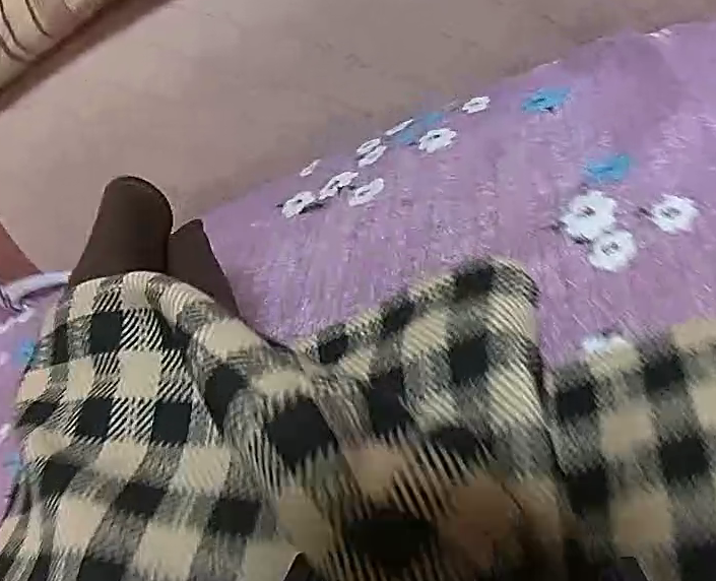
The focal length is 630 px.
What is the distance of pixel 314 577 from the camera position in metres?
0.103

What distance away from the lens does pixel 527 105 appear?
1.125ft

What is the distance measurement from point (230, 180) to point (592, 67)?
26.6 cm

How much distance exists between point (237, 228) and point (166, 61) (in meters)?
0.143

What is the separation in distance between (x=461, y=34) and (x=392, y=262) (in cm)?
18.9

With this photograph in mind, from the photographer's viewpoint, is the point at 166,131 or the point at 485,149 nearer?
the point at 485,149

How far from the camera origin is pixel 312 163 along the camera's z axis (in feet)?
1.470

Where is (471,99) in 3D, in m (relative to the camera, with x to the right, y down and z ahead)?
(0.067, -0.122, 0.380)

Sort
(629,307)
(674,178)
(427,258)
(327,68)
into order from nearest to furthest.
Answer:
(629,307), (674,178), (427,258), (327,68)

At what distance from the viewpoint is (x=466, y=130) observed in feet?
1.155

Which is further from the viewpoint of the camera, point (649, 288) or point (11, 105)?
point (11, 105)

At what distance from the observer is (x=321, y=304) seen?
0.299 metres

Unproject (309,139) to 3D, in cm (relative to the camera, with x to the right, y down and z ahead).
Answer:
(-3.7, -10.8, 43.9)

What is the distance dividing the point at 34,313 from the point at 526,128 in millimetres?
436

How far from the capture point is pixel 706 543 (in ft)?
0.379

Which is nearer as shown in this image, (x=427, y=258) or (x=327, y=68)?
(x=427, y=258)

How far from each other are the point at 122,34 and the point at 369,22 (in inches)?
7.20

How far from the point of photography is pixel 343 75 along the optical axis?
1.355ft

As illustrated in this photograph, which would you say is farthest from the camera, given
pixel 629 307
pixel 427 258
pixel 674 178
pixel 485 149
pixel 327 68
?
pixel 327 68

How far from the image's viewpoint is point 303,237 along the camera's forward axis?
1.161 ft

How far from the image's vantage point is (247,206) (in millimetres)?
423

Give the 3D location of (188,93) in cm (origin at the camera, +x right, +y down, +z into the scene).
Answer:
(-12.6, -14.5, 43.3)

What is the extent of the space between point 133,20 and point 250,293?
24.2cm
